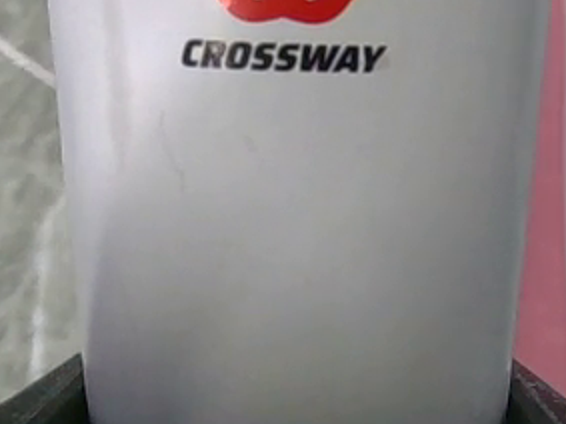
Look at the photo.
depth of the white tube seen at [305, 153] (m)	0.083
distance camera to point [9, 51] (m)	0.362
point [105, 303] depth value (m)	0.097
point [221, 173] distance from lens (m)	0.084
point [147, 365] depth value (m)	0.094
dist point [157, 351] to the white tube seen at [305, 153] (m)	0.030
